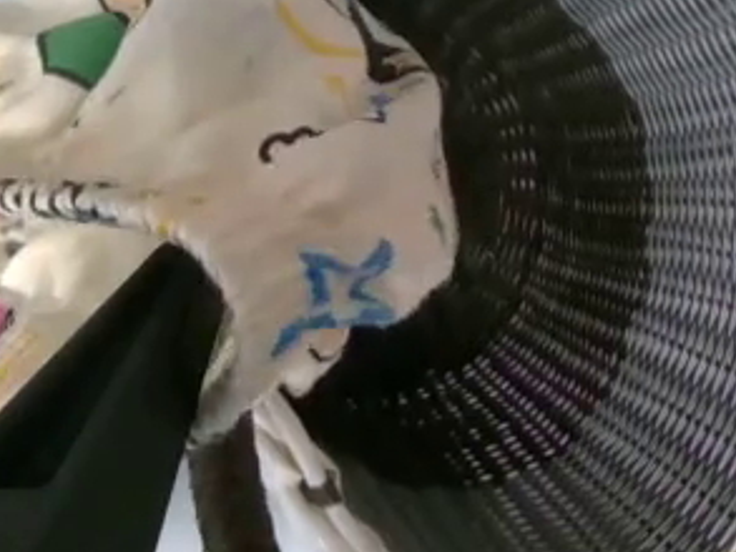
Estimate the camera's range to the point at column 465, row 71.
about 57.0cm

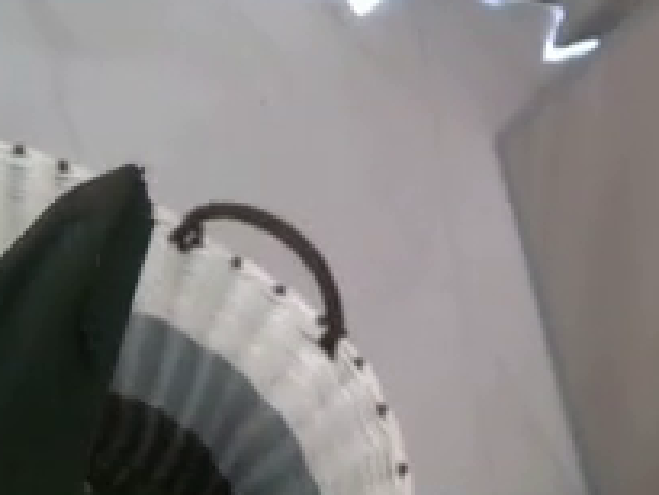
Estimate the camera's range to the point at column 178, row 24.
about 146.6cm

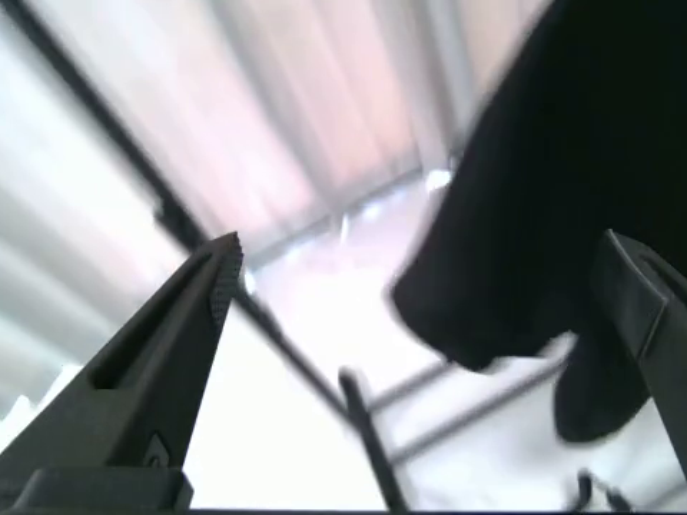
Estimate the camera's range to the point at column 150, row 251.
about 150.0cm

